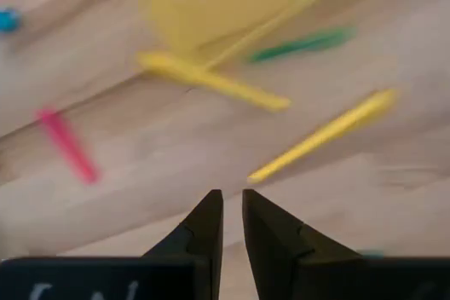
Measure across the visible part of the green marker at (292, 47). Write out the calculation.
Real span ~ 8.5 cm
Edge pixels: (250, 58), (352, 33)
Apparent span = sqrt((352 - 250)**2 + (58 - 33)**2) = 105 px
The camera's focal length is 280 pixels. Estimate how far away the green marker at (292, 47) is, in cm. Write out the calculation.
Distance from the camera = focal length * real span / apparent span = 280 * 8.5 / 105 = 22.7 cm
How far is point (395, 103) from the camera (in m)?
0.232
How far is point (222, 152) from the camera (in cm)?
25.9
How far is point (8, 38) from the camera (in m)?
0.263
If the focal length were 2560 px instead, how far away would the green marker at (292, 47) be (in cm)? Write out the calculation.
Distance from the camera = focal length * real span / apparent span = 2560 * 8.5 / 105 = 207.2 cm
